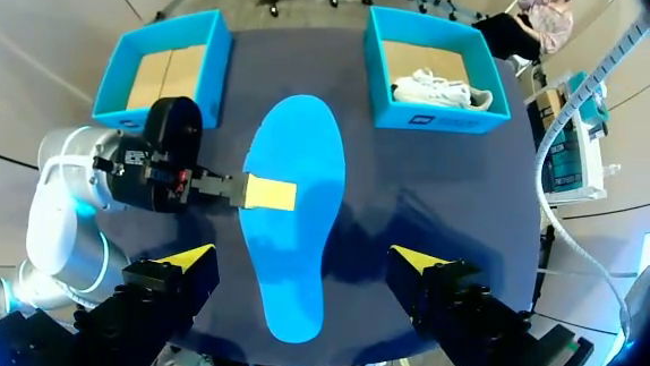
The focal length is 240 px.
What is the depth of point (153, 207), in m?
0.170
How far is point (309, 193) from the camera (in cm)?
19.6
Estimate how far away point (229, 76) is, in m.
0.627
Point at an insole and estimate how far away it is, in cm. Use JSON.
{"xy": [296, 147], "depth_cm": 20.6}
